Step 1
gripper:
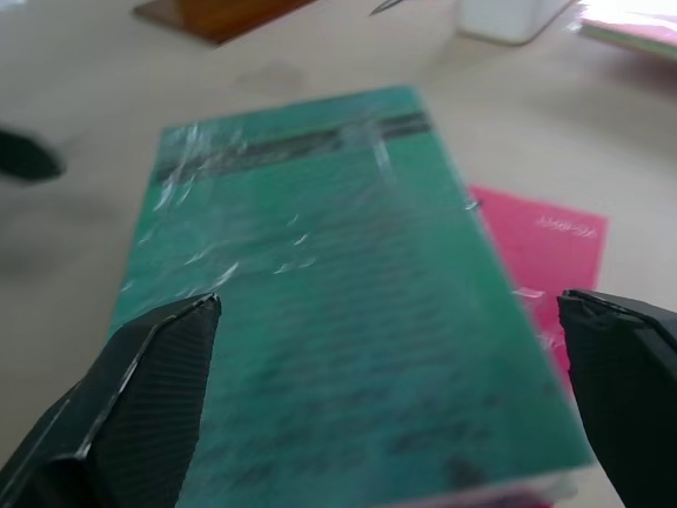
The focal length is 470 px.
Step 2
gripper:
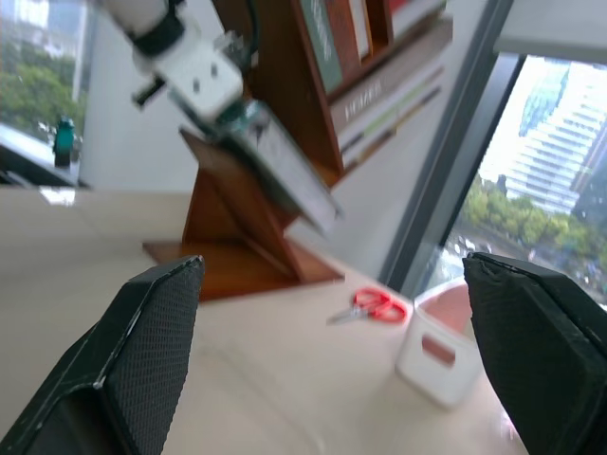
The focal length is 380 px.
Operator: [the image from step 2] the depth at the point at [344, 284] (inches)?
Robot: 25.1in
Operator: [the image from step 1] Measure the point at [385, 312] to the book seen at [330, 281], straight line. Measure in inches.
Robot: 0.9in
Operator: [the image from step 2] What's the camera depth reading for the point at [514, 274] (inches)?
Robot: 3.1in
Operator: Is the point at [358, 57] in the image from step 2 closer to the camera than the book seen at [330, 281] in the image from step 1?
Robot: No
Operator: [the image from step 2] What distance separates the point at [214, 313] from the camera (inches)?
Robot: 17.4in
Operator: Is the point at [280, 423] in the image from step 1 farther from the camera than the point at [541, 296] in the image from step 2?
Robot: Yes
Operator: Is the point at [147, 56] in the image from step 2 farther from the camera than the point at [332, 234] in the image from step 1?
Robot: Yes
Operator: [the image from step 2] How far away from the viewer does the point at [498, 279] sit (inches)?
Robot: 3.3in
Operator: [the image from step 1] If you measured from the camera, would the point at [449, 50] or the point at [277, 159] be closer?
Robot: The point at [277, 159]
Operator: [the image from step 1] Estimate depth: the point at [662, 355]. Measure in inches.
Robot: 2.6in
